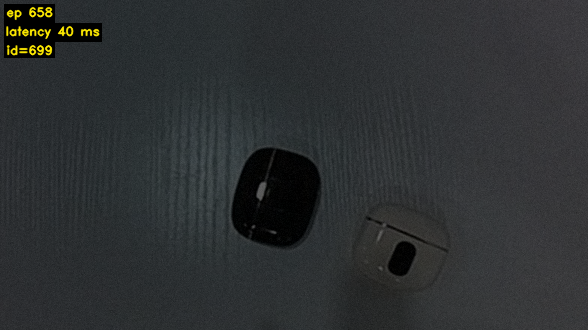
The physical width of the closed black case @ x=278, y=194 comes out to 5 cm.
